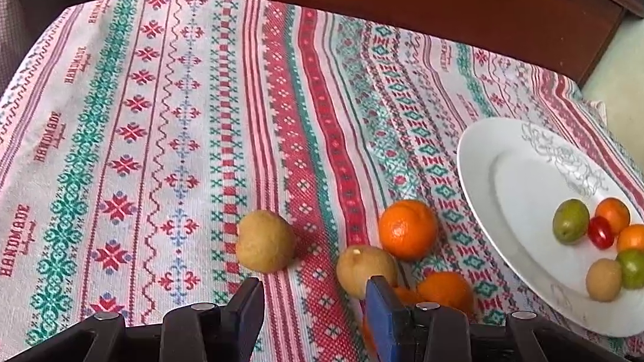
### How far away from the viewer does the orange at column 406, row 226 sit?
Its depth is about 22.0 centimetres.

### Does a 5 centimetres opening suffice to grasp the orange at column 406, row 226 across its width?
yes

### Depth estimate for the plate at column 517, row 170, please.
31.6 centimetres.

